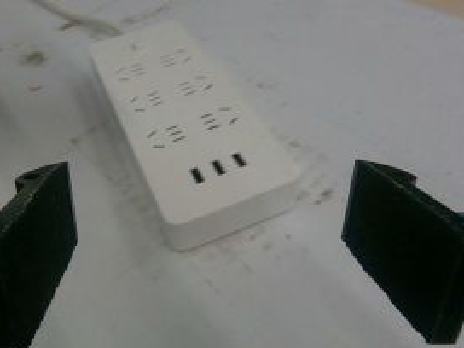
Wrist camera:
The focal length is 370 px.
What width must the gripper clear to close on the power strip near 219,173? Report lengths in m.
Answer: 0.084
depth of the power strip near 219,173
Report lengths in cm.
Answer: 22.1
